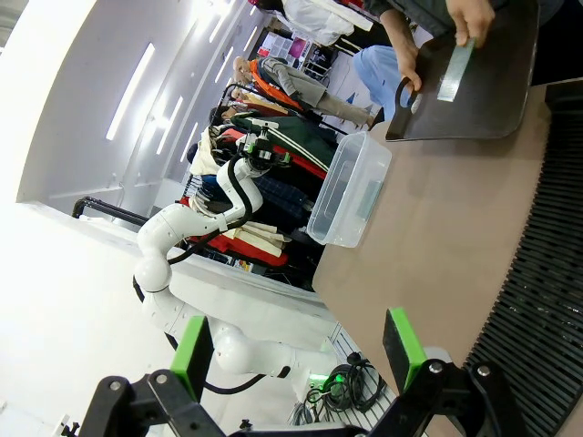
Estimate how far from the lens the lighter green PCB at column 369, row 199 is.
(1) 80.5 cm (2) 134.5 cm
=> 1
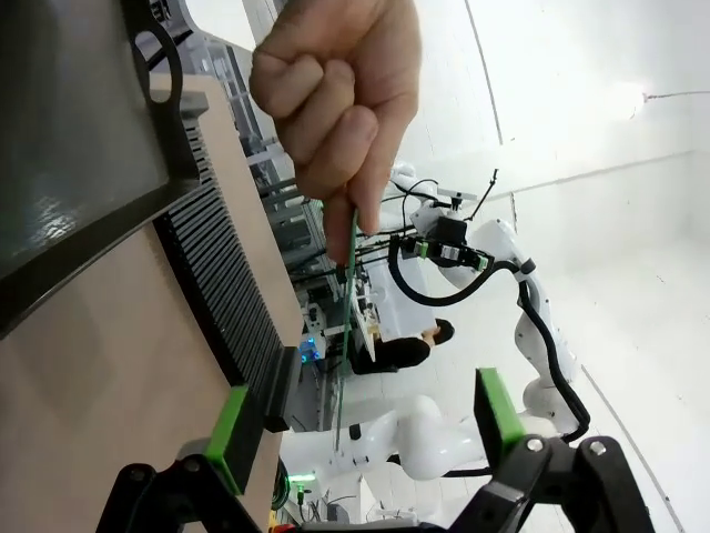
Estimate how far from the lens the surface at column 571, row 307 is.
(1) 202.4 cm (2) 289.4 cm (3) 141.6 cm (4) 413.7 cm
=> 4
